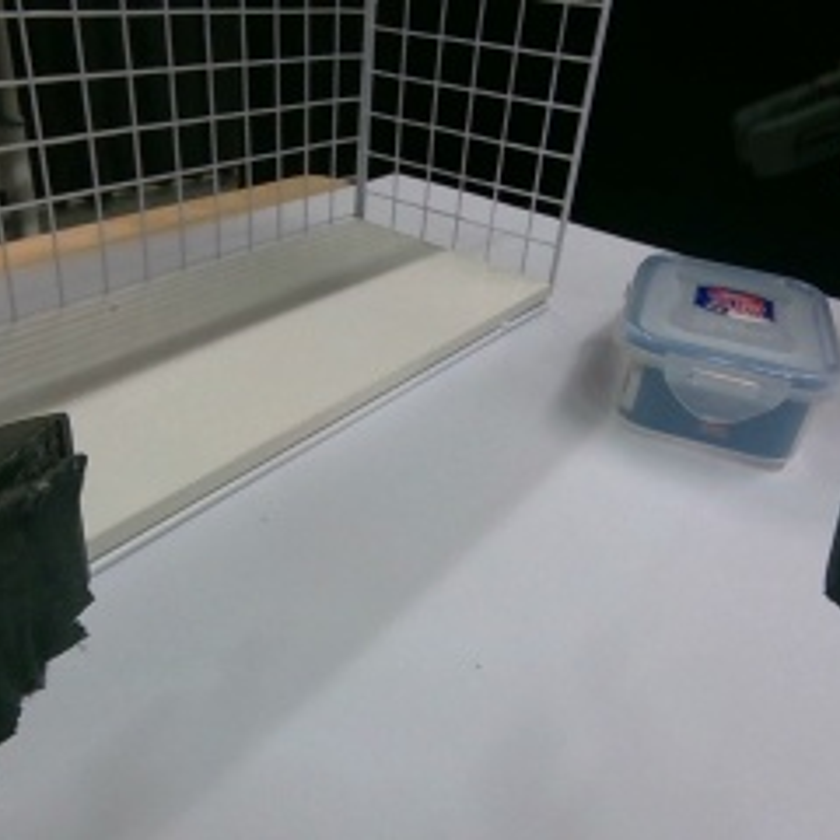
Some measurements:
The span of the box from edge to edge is 9.1 cm.
